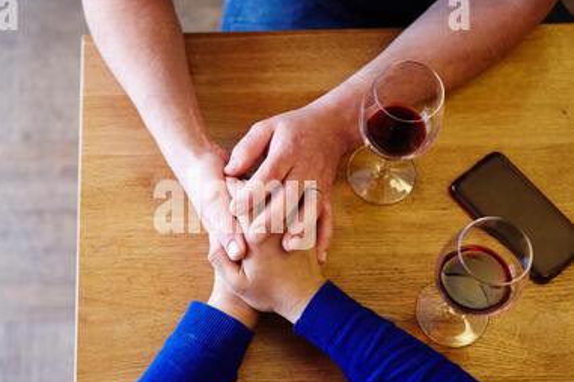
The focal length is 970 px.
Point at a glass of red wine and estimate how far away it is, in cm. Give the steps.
Location: (395, 131)
Opposite edges: (371, 202), (419, 63)
Size in the image = sqrt((419 - 371)^2 + (202 - 63)^2) = 147 px
True size: about 15.5 cm
Distance = focal length * true size / size in the image = 970 * 15.5 / 147 = 102.3 cm
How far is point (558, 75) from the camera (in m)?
1.088
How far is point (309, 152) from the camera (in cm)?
105.5
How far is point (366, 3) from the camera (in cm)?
120.4
